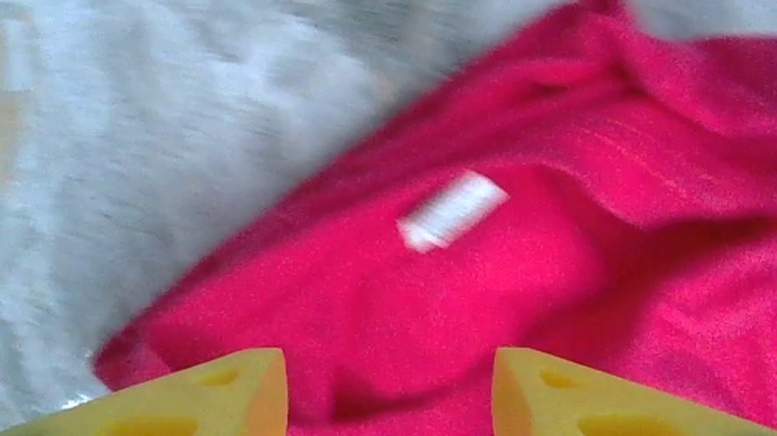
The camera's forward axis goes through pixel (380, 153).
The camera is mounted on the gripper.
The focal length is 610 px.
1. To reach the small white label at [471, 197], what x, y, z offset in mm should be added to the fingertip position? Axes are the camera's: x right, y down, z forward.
(28, -21, 101)
